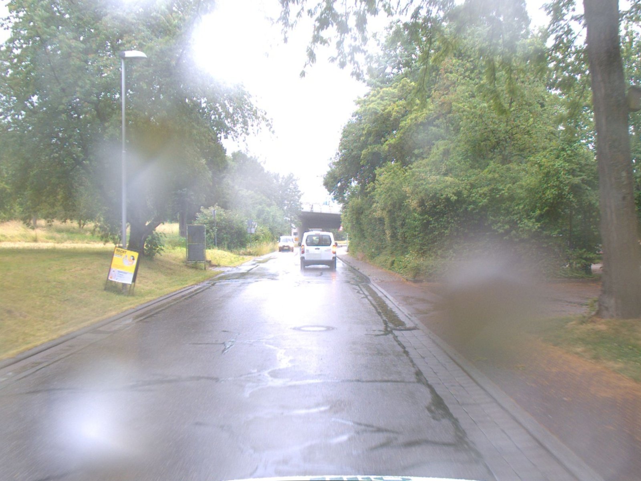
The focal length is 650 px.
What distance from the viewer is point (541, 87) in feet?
77.8

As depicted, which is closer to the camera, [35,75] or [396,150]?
[35,75]

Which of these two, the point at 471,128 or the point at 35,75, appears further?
the point at 471,128

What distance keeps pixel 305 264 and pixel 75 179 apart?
1127 cm

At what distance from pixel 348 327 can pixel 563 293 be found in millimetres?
8184

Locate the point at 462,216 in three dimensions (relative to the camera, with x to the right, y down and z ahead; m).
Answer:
(4.97, -0.81, 22.53)

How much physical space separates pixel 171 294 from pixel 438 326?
9.30 meters

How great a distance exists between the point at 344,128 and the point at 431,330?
31627 millimetres

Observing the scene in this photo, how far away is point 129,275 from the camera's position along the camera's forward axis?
17361mm

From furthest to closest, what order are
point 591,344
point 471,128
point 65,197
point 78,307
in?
1. point 65,197
2. point 471,128
3. point 78,307
4. point 591,344

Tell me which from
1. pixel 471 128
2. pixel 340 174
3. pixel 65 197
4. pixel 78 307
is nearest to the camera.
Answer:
pixel 78 307

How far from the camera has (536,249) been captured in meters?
20.7

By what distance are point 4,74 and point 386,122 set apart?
1720 cm

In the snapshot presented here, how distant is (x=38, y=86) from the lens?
70.5 ft

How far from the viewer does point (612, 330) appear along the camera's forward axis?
8.68 m

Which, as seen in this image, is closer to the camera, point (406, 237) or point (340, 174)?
point (406, 237)

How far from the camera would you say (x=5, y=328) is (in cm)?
1073

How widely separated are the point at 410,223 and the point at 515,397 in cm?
1918

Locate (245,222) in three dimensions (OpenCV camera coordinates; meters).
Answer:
(-7.49, -1.72, 64.79)

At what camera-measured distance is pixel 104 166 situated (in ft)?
73.5

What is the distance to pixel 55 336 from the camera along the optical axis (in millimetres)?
10518

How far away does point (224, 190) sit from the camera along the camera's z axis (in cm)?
7077

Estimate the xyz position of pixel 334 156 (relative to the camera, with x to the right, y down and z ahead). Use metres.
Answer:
(0.92, -5.24, 42.55)
